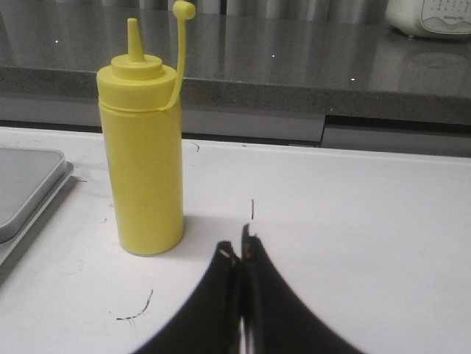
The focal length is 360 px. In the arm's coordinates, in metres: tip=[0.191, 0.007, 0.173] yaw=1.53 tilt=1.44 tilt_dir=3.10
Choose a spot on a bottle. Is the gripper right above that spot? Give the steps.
Bottle: pixel (137, 88)
Going straight down, the gripper lands: below the picture
Gap right in the picture ≈ -0.071 m
Gap up in the picture ≈ 0.164 m
Picture right, in the arm's axes = (cos(yaw), sin(yaw)) = (cos(1.53), sin(1.53)) = (0.041, 0.999)
Picture up, in the arm's axes = (-sin(yaw), cos(yaw)) = (-0.999, 0.041)
Move = gap right × picture right + gap up × picture up = -0.071 × (0.041, 0.999) + 0.164 × (-0.999, 0.041) = (-0.167, -0.064) m
Goal = tip + move = (0.191, 0.007) + (-0.167, -0.064) = (0.024, -0.057) m
Distance to move = √((-0.167)² + (-0.064)²) = 0.179 m
Lined up (within 0.02 m)? 0.179 ≥ 0.02, so no
